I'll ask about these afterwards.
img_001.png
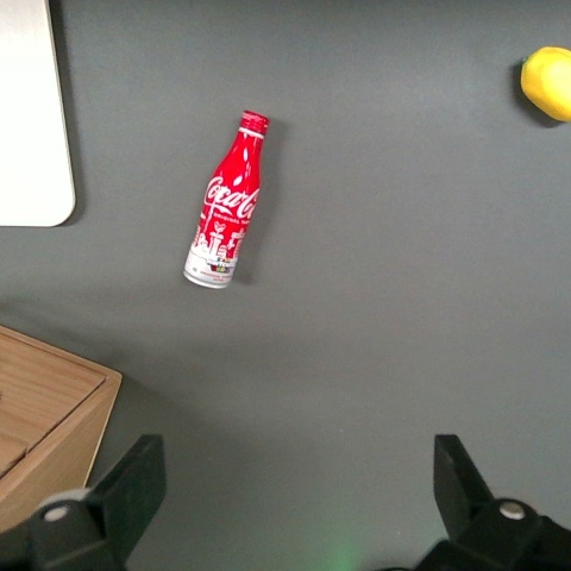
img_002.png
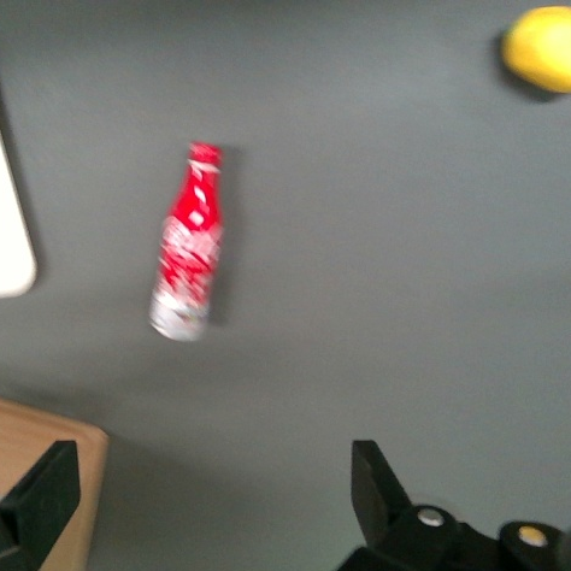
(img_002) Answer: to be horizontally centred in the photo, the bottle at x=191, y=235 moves right.
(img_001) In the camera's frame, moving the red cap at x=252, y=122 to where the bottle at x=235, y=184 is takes 1.8 centimeters left, 6.3 centimeters down and 0.1 centimeters forward.
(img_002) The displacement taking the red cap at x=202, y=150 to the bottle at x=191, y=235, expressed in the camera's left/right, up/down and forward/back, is 1.0 centimeters left, 7.7 centimeters down and 0.3 centimeters forward.
